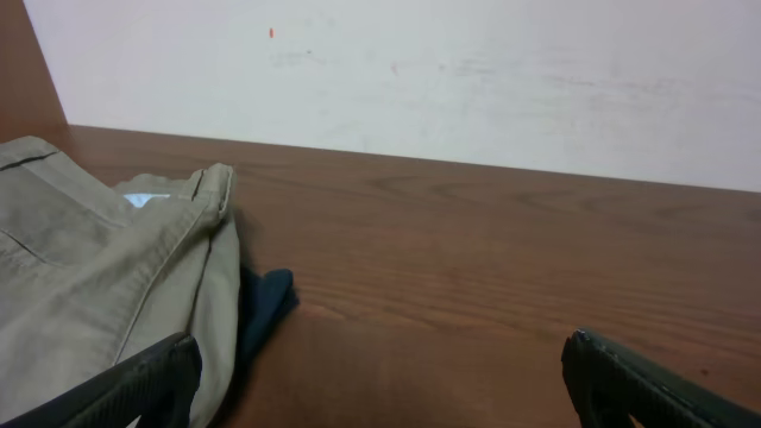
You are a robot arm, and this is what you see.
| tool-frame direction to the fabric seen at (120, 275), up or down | down |
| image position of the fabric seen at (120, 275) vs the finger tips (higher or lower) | higher |
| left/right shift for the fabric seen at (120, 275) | left by 0.148 metres |
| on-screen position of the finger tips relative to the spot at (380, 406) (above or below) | above |
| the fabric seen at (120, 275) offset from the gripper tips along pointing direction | 0.108 metres |
